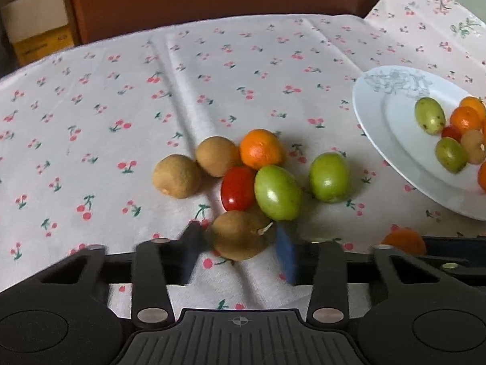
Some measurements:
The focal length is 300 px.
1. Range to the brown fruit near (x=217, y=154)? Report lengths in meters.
Its depth is about 0.187 meters.
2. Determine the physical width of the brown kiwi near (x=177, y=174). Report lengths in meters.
The brown kiwi near (x=177, y=174): about 0.030 meters.
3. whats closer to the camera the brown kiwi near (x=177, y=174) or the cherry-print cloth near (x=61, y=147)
The brown kiwi is in front.
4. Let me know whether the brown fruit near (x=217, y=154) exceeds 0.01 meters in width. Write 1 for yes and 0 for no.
1
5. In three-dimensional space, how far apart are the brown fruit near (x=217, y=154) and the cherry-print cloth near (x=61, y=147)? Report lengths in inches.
Roughly 5.3 inches.
